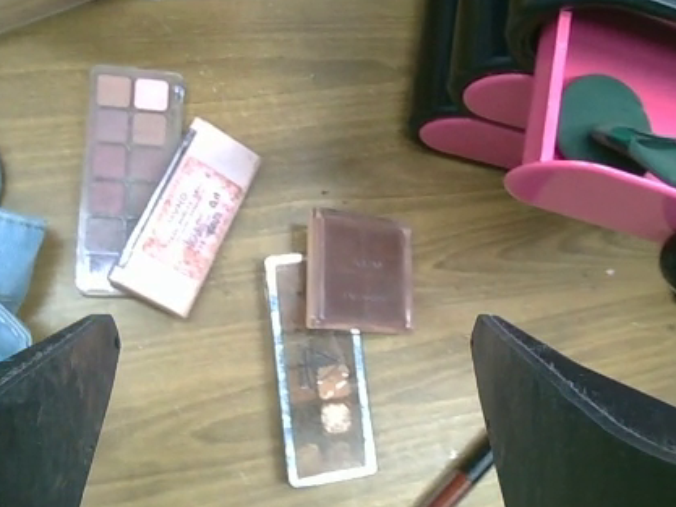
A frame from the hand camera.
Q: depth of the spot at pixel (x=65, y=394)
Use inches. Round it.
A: approximately 5 in
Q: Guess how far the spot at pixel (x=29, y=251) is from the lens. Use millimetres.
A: approximately 301 mm
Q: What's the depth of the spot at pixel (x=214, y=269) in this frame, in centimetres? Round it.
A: approximately 36 cm
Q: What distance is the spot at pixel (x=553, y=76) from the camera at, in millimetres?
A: approximately 250 mm
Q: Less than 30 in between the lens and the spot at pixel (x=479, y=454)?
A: yes
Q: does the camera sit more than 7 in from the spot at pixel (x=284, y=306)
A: yes
